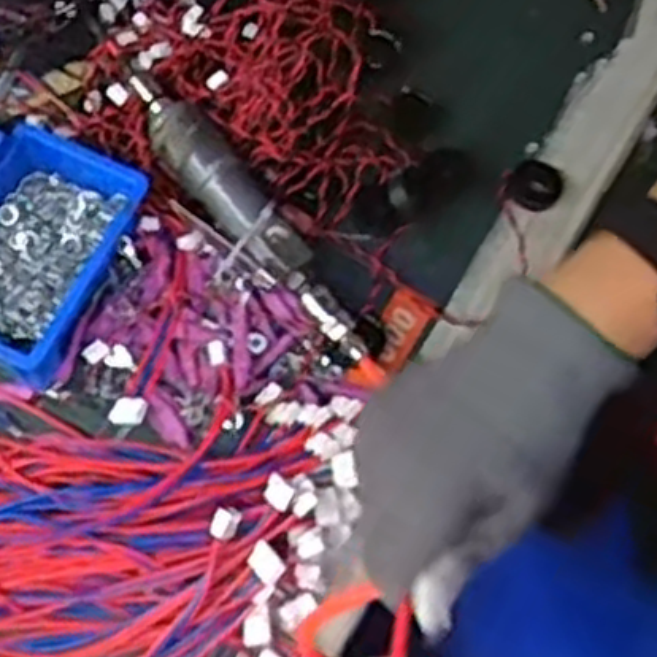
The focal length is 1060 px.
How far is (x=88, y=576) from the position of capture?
60.9 centimetres

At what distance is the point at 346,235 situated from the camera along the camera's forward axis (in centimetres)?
72.1

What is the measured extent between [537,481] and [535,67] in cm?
46.6

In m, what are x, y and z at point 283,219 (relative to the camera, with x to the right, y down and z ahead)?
(-0.029, -0.070, 0.679)

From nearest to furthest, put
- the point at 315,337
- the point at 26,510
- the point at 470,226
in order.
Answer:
the point at 26,510 < the point at 315,337 < the point at 470,226

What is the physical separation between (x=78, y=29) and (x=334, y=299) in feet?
0.877

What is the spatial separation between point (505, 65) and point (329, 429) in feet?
1.088

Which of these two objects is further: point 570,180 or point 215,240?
point 570,180

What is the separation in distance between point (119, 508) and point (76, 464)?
0.127ft

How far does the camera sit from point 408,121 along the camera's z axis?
764 millimetres

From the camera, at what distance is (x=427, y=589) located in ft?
1.437

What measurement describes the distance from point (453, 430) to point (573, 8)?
1.692 ft

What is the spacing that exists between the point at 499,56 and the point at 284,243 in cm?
26.2

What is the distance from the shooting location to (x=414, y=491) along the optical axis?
432 millimetres

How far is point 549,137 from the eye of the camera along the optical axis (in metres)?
0.770

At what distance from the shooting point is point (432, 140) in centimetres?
77.3

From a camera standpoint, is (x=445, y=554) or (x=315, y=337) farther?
(x=315, y=337)

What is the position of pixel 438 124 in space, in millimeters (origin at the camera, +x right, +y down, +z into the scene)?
(81, -149, 772)

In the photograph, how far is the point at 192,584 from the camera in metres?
0.608

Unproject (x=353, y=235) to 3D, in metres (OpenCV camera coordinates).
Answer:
(0.017, -0.064, 0.725)

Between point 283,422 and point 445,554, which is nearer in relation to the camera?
point 445,554

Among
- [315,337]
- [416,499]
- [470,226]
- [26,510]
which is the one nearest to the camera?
[416,499]

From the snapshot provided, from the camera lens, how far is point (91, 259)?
2.212 ft
